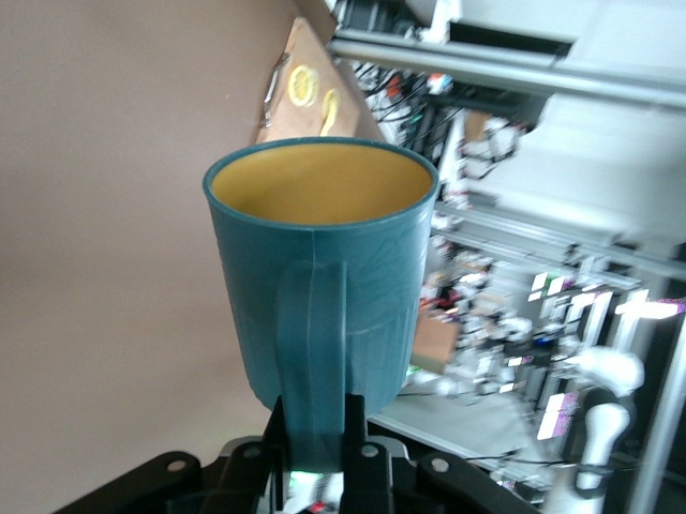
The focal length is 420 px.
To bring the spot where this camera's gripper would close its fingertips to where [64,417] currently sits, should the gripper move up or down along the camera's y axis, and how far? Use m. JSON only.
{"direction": "down", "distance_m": 0.105}

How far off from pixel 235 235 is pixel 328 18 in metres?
0.71

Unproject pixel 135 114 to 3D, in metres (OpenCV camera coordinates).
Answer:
(-0.212, -0.149, 0.414)

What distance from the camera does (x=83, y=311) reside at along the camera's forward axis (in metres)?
0.43

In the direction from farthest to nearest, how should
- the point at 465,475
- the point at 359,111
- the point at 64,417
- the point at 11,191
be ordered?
the point at 359,111
the point at 64,417
the point at 11,191
the point at 465,475

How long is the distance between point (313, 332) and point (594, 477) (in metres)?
1.16

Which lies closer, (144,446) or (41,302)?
(41,302)

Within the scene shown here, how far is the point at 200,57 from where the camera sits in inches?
18.58

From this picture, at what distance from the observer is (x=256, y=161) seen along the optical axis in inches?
6.22

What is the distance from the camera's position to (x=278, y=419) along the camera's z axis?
5.51 inches

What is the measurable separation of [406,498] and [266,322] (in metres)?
0.07

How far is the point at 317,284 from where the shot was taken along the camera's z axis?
0.11 meters

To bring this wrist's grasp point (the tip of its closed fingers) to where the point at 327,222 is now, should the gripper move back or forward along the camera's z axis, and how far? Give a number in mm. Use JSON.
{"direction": "forward", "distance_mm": 22}

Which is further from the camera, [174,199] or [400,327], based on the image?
[174,199]

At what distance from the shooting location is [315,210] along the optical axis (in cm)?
18.3

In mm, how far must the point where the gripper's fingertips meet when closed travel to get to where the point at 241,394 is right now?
719

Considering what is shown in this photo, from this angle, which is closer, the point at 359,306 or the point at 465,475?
the point at 465,475

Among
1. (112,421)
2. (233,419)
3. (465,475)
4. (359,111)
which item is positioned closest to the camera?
(465,475)

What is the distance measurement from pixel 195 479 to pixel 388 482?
2.03 inches

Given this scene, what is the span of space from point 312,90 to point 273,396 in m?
0.64

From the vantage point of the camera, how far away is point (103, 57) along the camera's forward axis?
0.37 meters

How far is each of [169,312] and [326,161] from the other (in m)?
0.45

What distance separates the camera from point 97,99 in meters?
0.37

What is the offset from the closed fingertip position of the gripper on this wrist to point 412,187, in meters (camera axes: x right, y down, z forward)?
(0.036, -0.091, 0.000)

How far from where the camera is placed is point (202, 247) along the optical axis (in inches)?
22.72

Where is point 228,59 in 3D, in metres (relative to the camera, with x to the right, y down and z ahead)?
(-0.147, -0.253, 0.516)

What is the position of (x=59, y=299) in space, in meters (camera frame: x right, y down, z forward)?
(-0.276, 0.036, 0.396)
